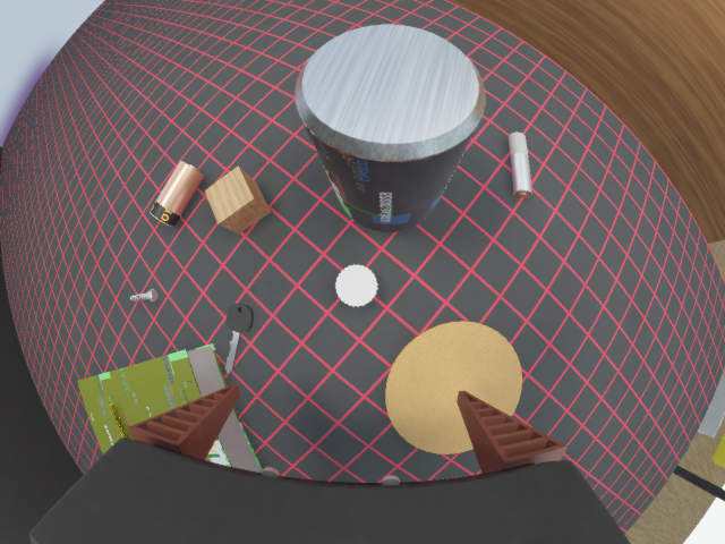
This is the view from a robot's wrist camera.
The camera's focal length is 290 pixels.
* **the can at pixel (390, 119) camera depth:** 8 centimeters
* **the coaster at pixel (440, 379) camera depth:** 18 centimeters
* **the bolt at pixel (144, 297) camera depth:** 20 centimeters
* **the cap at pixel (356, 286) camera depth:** 17 centimeters
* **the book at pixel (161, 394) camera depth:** 16 centimeters
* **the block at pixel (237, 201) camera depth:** 17 centimeters
